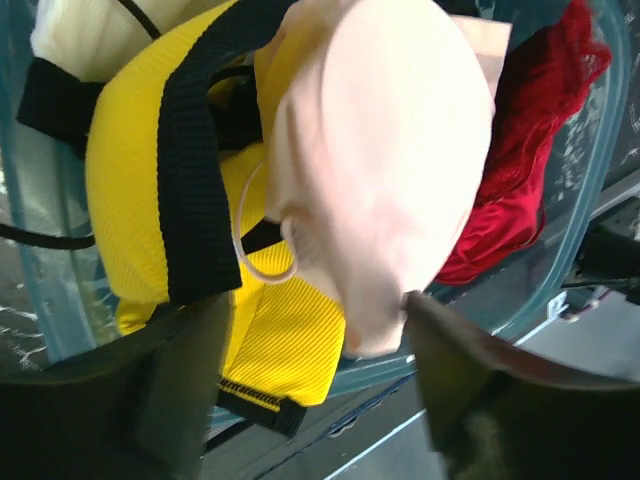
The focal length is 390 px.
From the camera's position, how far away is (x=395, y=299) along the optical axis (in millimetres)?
135

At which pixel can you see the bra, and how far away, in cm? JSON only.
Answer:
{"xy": [390, 170], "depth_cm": 13.2}

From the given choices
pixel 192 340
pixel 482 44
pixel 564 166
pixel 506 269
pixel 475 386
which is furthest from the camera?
pixel 506 269

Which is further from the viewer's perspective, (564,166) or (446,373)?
(564,166)

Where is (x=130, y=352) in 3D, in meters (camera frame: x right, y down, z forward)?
(-0.040, 0.023, 0.081)

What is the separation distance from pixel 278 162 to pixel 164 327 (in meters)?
0.065

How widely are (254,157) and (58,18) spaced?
0.076m

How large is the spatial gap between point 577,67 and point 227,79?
0.584 ft

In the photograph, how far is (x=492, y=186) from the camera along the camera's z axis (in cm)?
23.6

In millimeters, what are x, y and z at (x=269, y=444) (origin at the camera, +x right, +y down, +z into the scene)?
(-45, 173, 334)

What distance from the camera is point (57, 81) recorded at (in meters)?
0.124

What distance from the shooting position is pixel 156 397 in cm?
8.0

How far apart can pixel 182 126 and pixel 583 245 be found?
486 mm

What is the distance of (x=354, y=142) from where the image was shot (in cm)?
12.7

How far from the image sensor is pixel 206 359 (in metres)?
0.114

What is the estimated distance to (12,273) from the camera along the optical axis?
0.211 m

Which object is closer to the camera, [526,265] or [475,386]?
[475,386]

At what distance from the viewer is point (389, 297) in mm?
134
